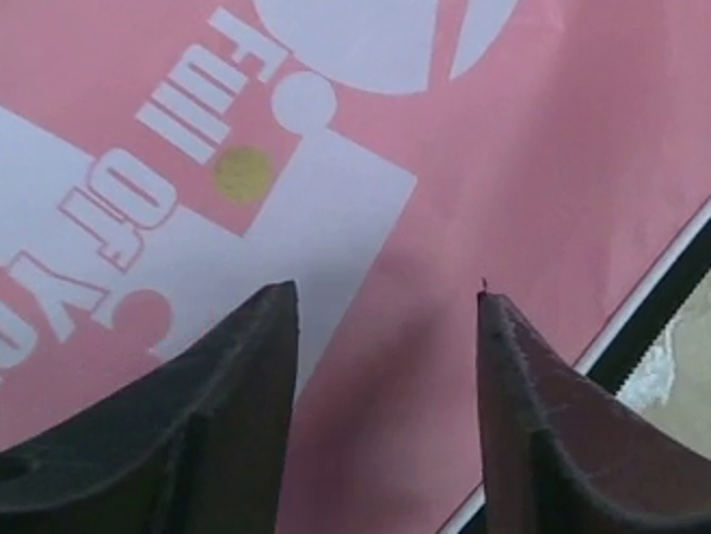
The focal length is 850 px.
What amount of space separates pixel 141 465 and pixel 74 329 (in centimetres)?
11.4

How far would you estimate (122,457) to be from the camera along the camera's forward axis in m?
0.080

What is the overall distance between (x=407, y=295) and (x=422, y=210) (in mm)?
18

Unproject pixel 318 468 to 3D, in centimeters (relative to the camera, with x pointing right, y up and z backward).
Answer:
(-0.7, -4.1, -17.9)

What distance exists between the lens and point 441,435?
0.181 meters

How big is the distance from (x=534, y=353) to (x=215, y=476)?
0.043 metres

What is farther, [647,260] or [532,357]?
[647,260]

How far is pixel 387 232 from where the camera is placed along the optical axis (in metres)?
0.172

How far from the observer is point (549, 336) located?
18.3cm

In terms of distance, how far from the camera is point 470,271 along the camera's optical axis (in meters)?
0.175

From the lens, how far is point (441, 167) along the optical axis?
17.1 cm

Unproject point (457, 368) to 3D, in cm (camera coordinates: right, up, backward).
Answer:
(2.2, -2.1, -17.8)

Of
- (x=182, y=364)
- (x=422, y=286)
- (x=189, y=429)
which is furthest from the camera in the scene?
(x=422, y=286)

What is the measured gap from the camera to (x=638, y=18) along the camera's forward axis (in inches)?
7.05

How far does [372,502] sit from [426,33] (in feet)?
0.323

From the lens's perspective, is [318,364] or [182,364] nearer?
[182,364]

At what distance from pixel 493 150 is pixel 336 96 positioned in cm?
3.4

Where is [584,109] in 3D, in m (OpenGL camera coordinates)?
(0.050, 0.034, -0.177)

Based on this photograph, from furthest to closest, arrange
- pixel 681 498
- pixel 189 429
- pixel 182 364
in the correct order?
pixel 182 364
pixel 189 429
pixel 681 498

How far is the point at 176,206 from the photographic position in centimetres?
17.9

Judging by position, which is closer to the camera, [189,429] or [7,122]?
[189,429]

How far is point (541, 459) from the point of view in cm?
8.1

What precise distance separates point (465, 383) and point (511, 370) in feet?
0.244
